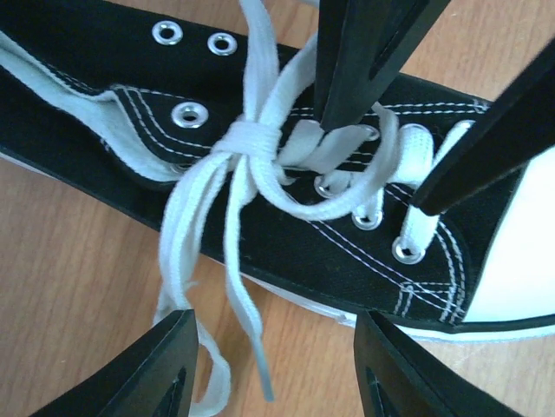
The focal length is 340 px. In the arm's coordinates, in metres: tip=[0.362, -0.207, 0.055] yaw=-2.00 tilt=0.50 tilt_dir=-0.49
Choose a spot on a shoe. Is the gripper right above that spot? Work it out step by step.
Shoe: at (149, 138)
Where the gripper would land: (273, 302)
Offset right in the image: about -0.033 m
Offset up in the image: about 0.053 m
Image right, in the arm's axes = (cos(yaw), sin(yaw)) = (cos(-2.00), sin(-2.00)) = (-0.416, -0.909)
Image up, in the arm's axes = (-sin(yaw), cos(yaw)) = (0.909, -0.416)
Move = offset right * image right + offset up * image up = -0.033 * (-0.416, -0.909) + 0.053 * (0.909, -0.416) = (0.062, 0.008) m
Target = tip + move = (0.362, -0.207) + (0.062, 0.008) = (0.424, -0.199) m
Length of the move = sqrt(0.062^2 + 0.008^2) = 0.063 m
Lined up (within 0.02 m)? 0.063 >= 0.02, so no
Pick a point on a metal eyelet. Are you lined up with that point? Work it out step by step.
Metal eyelet: at (166, 30)
Where the gripper would land: (273, 302)
Offset right in the image: about -0.034 m
Offset up in the image: about 0.091 m
Image right, in the arm's axes = (cos(yaw), sin(yaw)) = (cos(-2.00), sin(-2.00)) = (-0.416, -0.909)
Image up, in the arm's axes = (-sin(yaw), cos(yaw)) = (0.909, -0.416)
Move = offset right * image right + offset up * image up = -0.034 * (-0.416, -0.909) + 0.091 * (0.909, -0.416) = (0.097, -0.007) m
Target = tip + move = (0.362, -0.207) + (0.097, -0.007) = (0.459, -0.214) m
Length of the move = sqrt(0.097^2 + (-0.007)^2) = 0.097 m
Lined up (within 0.02 m)? 0.097 >= 0.02, so no
